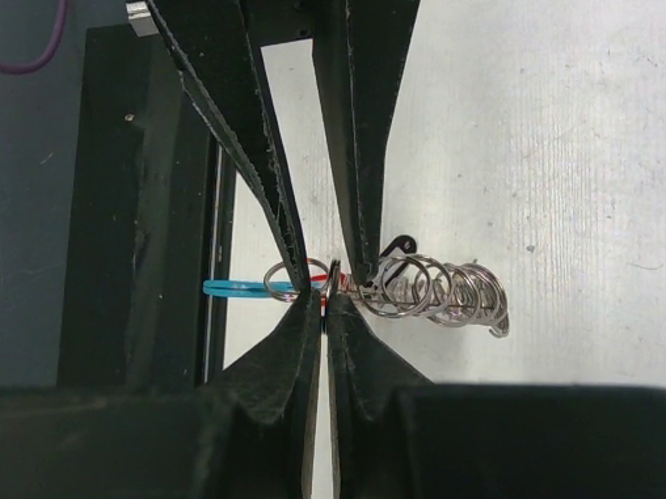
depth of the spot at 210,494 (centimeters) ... 3.6
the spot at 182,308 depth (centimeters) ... 41.6
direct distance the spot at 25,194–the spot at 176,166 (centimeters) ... 16.0
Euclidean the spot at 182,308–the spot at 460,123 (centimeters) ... 25.7
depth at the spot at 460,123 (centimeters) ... 36.2
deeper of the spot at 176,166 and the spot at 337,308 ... spot at 176,166
